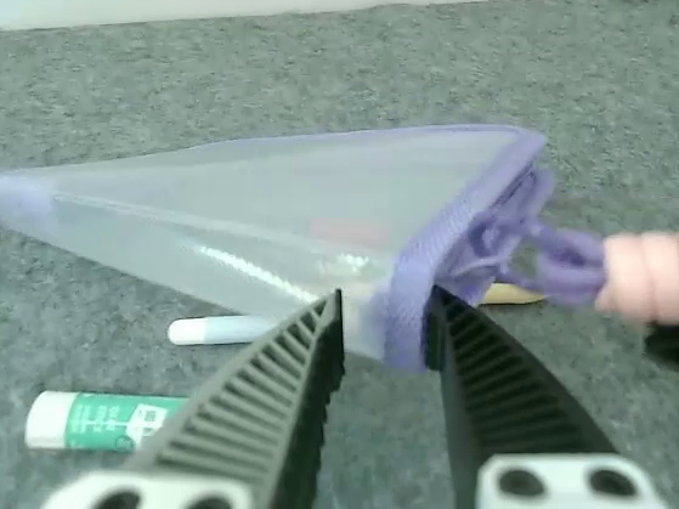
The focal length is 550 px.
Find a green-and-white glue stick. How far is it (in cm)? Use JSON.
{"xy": [92, 420], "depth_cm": 19.2}
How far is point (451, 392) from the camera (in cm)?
9.9
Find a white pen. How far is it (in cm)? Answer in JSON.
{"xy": [225, 327], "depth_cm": 23.9}
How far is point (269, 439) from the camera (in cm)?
8.2
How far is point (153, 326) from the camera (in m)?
0.242
